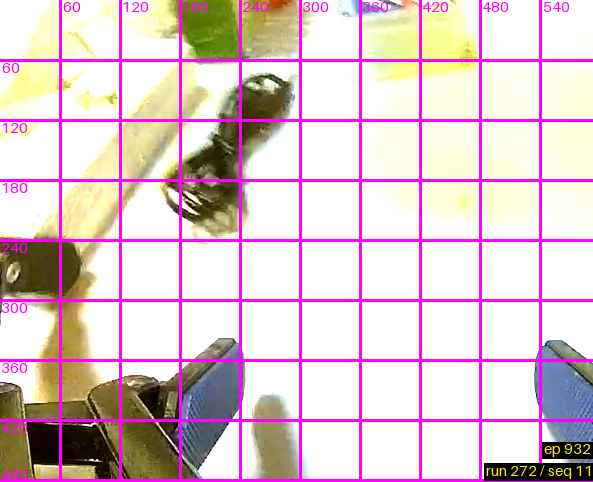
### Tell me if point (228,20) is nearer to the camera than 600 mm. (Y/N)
Y

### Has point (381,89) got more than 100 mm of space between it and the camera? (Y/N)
Y

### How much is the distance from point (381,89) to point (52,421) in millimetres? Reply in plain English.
The 3D distance between point (381,89) and point (52,421) comes to 206 mm.

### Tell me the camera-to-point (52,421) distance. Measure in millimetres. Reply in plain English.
Relative to the camera, point (52,421) sits at a depth of 88 mm.

